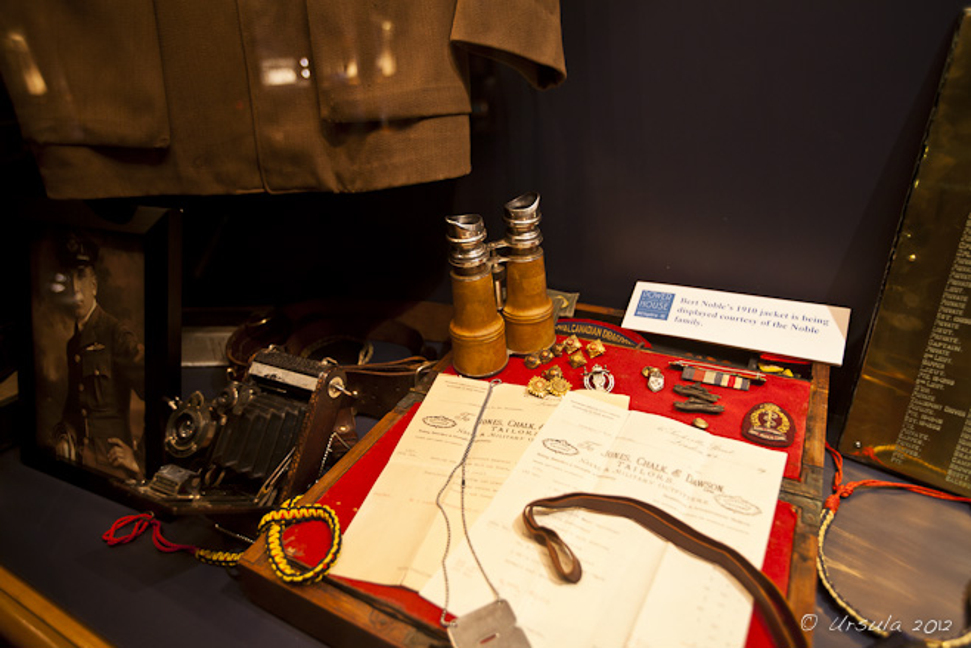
[INFO] the framed photograph of soldier at column 99, row 340 observed depth: 26.8 inches
[INFO] the handwritten document at column 424, row 471 vs the white information card closest: the handwritten document
[INFO] depth at the pair of binoculars: 26.9 inches
[INFO] distance from camera to the folding bellows camera: 24.3 inches
[INFO] point column 855, row 436 distance to camera: 25.6 inches
[INFO] Euclidean the pair of binoculars at column 498, row 290–the white information card at column 741, row 321: 9.1 inches
[INFO] est. distance the framed photograph of soldier at column 99, row 340 to the folding bellows camera at column 254, row 436: 7.5 inches
[INFO] the handwritten document at column 424, row 471–point column 344, row 213 distance: 16.1 inches
